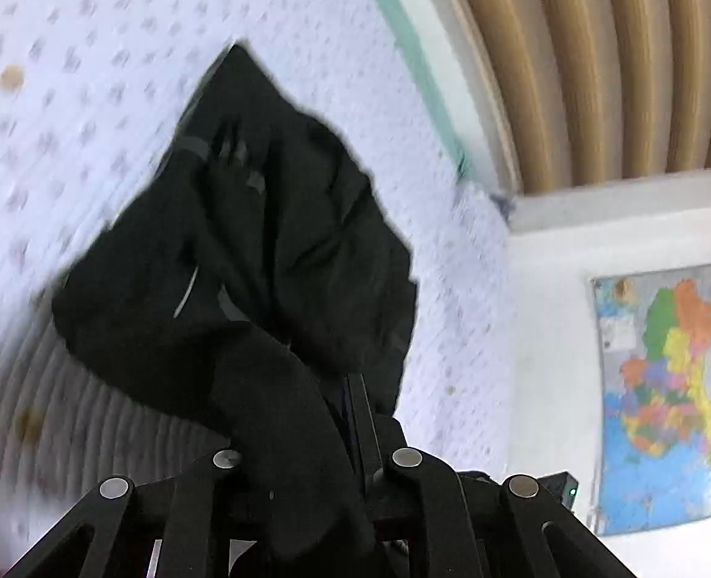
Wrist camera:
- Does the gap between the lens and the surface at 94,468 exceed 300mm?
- No
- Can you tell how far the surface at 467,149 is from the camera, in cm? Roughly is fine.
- 114cm
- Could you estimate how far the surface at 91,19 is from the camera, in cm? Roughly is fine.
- 18cm
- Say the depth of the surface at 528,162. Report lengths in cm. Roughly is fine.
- 109cm
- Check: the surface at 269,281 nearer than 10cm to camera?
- No
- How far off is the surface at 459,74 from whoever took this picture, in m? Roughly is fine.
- 0.92m
